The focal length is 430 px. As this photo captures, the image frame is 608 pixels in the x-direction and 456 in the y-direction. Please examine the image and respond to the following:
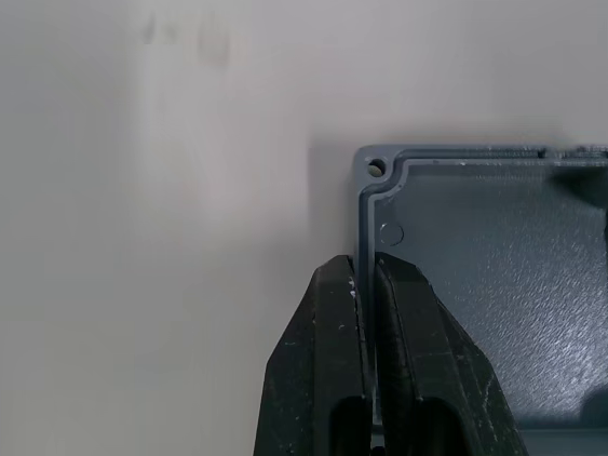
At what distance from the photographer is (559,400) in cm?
9.5

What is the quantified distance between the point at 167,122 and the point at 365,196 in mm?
63

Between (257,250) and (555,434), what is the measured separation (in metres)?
0.084

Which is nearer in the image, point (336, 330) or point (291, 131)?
point (336, 330)

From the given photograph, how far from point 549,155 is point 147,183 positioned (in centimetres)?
9.9

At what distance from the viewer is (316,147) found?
0.115 meters

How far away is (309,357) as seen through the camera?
0.211 feet

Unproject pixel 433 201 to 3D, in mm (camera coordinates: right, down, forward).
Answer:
(30, -6, 98)

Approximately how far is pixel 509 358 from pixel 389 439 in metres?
0.043

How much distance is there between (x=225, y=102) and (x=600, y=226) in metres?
0.100

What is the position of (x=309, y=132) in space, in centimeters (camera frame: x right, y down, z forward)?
(0.2, -2.6, 11.5)

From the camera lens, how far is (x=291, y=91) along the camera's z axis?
0.116m

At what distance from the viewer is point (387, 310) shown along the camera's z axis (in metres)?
0.073

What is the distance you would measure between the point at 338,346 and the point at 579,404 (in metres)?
0.070

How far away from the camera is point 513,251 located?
0.317ft

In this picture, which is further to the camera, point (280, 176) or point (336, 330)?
point (280, 176)

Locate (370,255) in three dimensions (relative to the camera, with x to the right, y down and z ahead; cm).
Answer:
(1.4, 0.6, 8.8)

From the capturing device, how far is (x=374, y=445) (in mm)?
82

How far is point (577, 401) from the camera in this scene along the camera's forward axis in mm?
94

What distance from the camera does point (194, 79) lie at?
4.62 inches
